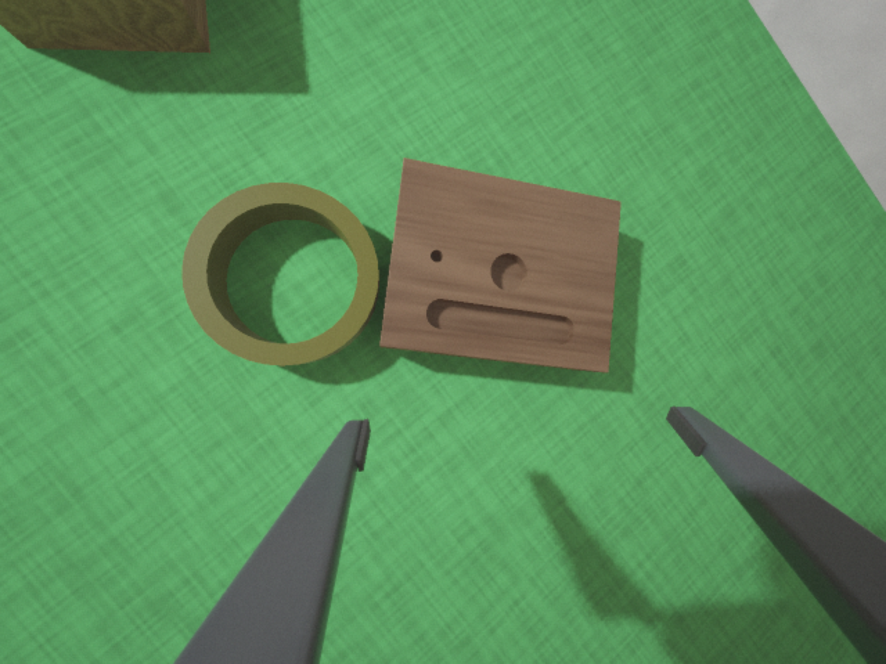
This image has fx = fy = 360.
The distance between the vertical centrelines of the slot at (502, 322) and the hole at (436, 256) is 0.052 m.
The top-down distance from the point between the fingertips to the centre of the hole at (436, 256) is 0.080 m.
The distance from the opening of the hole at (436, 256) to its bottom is 0.008 m.
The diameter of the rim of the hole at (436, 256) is 0.007 m.
